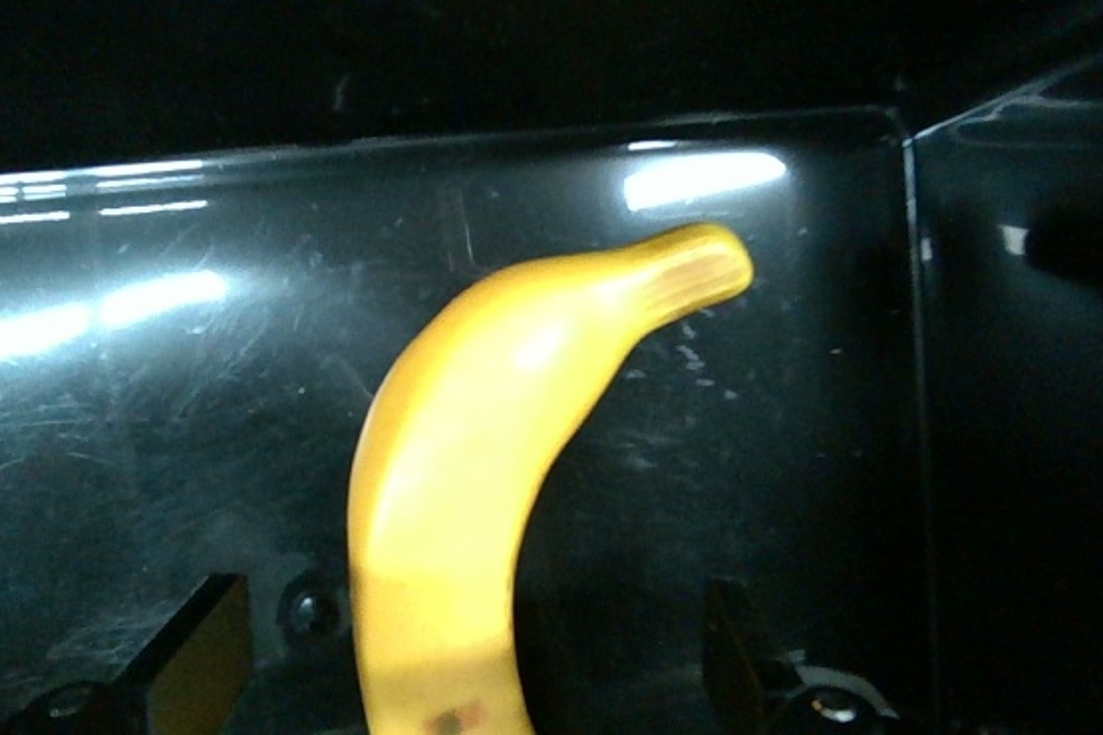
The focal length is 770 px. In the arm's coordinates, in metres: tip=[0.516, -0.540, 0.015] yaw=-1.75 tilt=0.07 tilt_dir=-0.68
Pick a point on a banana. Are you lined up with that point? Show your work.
Banana: pixel (462, 523)
Spot straight below the gripper: (476, 621)
Offset right in the image ≈ -0.002 m
Offset up in the image ≈ 0.026 m
Image right, in the arm's axes = (cos(yaw), sin(yaw)) = (cos(-1.75), sin(-1.75)) = (-0.178, -0.984)
Image up, in the arm's axes = (-sin(yaw), cos(yaw)) = (0.984, -0.178)
Move = offset right × image right + offset up × image up = -0.002 × (-0.178, -0.984) + 0.026 × (0.984, -0.178) = (0.026, -0.003) m
Goal = tip + move = (0.516, -0.540) + (0.026, -0.003) = (0.542, -0.543) m
Length of the move = √(0.026² + (-0.003)²) = 0.026 m
Lined up (within 0.02 m)? 0.026 ≥ 0.02, so no
